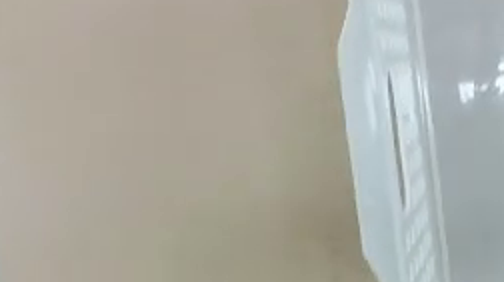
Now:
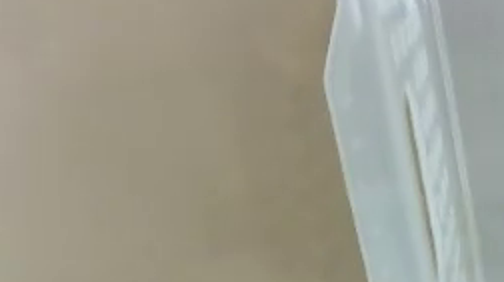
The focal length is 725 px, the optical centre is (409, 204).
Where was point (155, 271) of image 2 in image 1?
[200, 225]
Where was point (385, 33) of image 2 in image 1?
[377, 31]
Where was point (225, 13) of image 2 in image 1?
[275, 35]
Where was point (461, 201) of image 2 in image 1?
[431, 181]
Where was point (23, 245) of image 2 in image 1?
[99, 200]
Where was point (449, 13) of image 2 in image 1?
[429, 44]
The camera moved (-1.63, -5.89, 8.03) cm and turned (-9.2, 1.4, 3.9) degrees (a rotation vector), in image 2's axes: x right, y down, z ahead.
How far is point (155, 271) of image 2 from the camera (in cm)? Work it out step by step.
Match in image 1: (200, 225)
Lens distortion: too large to triangulate
Estimated depth ≈ 24.5 cm
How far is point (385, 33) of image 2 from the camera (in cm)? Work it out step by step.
Match in image 1: (377, 31)
Lens distortion: small
Without the rotation = (377, 31) rotated by (9.2, -1.4, -3.9) degrees = (341, -95)
Disparity in y = -95 - 33 = -128 px
Pixels from centre = -95 - 204 = -299 px
Depth = (focal length * move down - pixels from centre * move ahead) / disparity = (725 * (-5.89) - (-299) * 8.03) / (-128) = (-4270.25 - (-2400.97)) / (-128) = -1869.28 / (-128) = 14.6 cm
